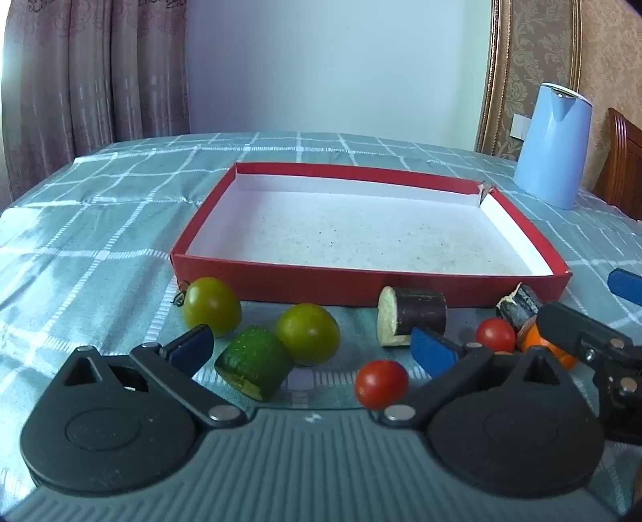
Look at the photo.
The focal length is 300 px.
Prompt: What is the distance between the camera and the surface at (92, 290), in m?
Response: 0.184 m

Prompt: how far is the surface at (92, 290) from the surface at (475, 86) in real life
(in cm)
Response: 123.2 cm

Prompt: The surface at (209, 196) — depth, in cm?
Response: 24.8 cm

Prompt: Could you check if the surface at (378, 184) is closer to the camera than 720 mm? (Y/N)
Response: Y

